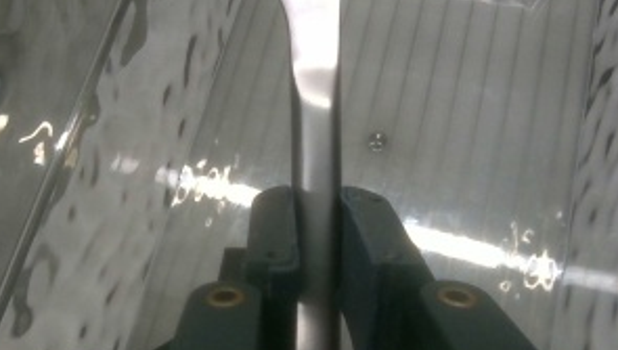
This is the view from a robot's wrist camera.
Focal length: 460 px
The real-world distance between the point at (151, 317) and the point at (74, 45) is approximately 111 millimeters.
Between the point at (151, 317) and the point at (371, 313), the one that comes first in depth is the point at (371, 313).
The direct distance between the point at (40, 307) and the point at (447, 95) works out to 164 millimeters.
